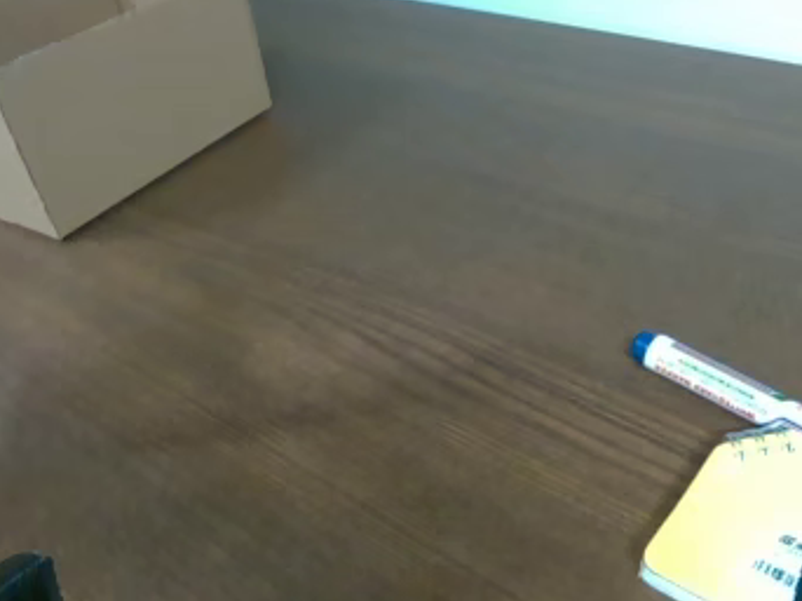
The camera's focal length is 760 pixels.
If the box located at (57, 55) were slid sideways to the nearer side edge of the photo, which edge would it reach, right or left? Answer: Left
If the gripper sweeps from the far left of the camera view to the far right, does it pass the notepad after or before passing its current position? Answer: After
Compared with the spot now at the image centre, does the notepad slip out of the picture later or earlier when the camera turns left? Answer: Earlier
